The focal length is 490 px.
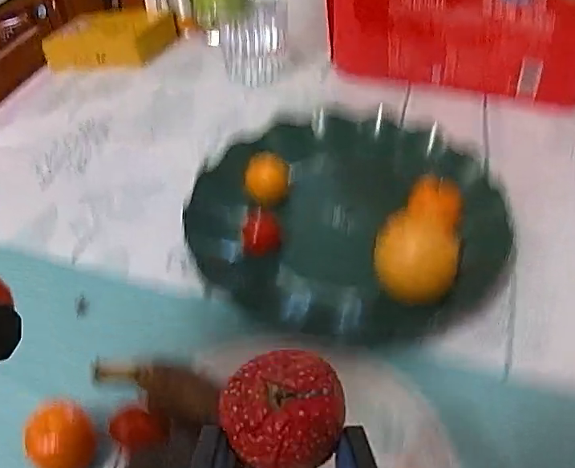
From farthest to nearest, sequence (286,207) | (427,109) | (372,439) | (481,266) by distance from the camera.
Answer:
(427,109) > (286,207) > (481,266) > (372,439)

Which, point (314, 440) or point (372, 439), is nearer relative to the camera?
point (314, 440)

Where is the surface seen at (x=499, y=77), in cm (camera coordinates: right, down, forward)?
(22.2, -17.3, 47.1)

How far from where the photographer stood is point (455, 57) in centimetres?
46.7

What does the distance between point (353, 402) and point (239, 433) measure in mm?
187

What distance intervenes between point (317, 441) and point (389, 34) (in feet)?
1.50

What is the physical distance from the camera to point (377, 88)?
1.704ft

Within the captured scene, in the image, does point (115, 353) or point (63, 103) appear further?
point (63, 103)

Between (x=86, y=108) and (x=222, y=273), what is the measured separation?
0.35 metres

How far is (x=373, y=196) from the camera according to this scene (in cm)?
38.4

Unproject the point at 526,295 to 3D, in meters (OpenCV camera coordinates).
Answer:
(0.170, 0.038, 0.317)

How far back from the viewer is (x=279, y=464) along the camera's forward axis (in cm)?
9.9

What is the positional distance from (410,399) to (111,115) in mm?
444

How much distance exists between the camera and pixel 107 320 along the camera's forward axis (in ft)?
1.08

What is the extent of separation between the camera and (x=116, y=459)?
25.7 cm

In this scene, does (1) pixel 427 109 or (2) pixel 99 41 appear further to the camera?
(2) pixel 99 41

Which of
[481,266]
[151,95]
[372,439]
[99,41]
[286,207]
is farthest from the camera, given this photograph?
[99,41]

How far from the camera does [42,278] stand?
36.4 cm

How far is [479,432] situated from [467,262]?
4.60 inches

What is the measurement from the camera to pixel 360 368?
11.35 inches

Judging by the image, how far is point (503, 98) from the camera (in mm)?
490

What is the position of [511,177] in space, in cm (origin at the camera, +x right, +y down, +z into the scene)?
(19.7, -5.5, 40.4)

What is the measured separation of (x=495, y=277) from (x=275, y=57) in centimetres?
37.0
